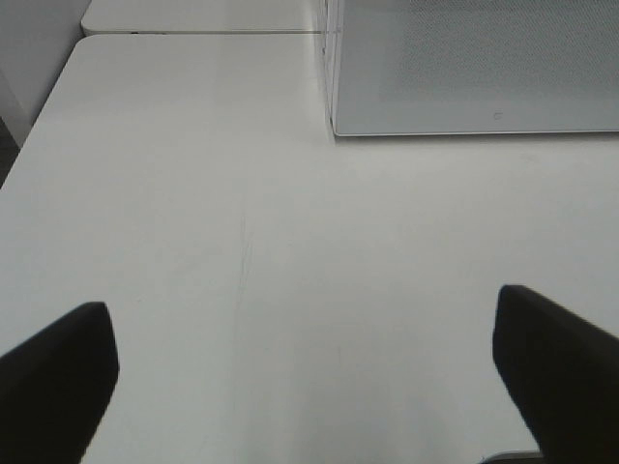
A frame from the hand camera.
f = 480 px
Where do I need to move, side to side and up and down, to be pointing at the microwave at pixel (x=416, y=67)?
Move 10.8 cm to the right and 3.9 cm up to align with the microwave.
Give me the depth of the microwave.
The microwave sits about 45.4 cm away.
